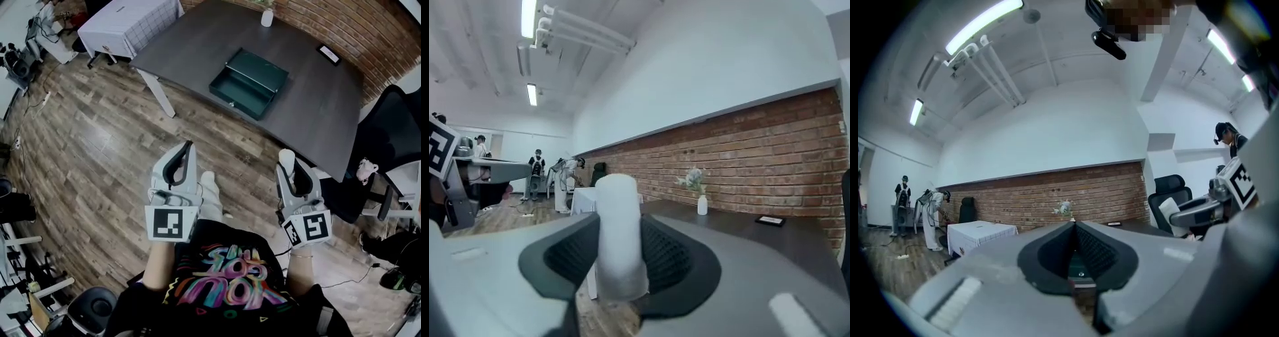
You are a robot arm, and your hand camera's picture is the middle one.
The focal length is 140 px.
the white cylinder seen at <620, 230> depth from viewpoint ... 10.6 cm
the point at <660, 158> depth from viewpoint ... 136.1 cm
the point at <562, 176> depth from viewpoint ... 243.3 cm
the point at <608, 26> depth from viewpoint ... 130.4 cm
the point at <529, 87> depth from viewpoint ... 216.0 cm
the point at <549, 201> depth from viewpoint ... 332.9 cm
